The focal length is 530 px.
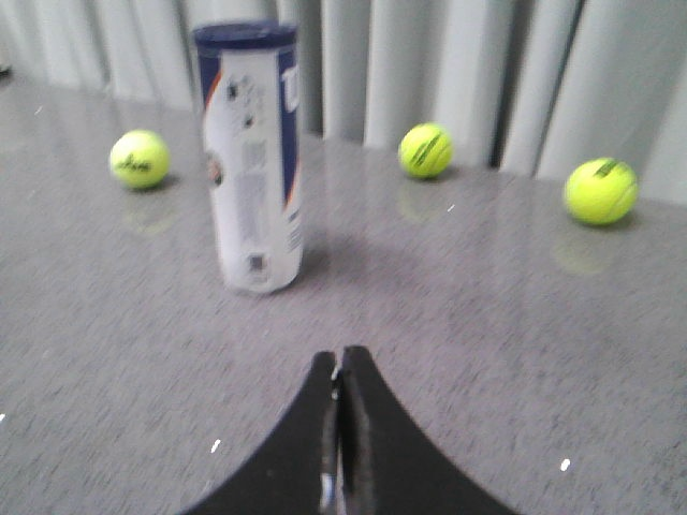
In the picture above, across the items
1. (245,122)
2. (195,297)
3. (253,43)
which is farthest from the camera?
(195,297)

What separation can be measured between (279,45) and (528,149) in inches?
16.69

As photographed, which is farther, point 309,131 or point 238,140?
point 309,131

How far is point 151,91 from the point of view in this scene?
1.008m

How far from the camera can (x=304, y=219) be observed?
59.7cm

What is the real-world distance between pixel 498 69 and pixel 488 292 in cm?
33.2

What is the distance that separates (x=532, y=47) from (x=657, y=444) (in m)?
0.462

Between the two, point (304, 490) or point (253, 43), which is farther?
point (253, 43)

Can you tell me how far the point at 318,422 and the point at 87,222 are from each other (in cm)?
59.5

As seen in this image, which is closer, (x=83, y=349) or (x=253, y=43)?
(x=253, y=43)

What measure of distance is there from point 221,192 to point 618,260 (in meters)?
0.372

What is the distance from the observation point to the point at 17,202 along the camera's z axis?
65.4 centimetres

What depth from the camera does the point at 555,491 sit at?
298 mm

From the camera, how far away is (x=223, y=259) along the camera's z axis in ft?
1.507

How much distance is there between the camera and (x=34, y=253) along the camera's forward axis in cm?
54.5

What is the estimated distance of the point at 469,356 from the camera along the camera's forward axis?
395mm

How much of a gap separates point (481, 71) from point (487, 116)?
60 millimetres

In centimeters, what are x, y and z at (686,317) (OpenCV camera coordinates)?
(27.8, 5.8, 42.9)

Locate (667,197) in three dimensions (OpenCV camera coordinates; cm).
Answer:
(38.5, -5.6, 62.9)

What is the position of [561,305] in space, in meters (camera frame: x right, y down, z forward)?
(0.187, 0.051, 0.447)

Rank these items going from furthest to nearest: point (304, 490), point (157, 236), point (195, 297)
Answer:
point (157, 236), point (195, 297), point (304, 490)

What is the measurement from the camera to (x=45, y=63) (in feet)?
3.788

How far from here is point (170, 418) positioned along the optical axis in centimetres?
35.1
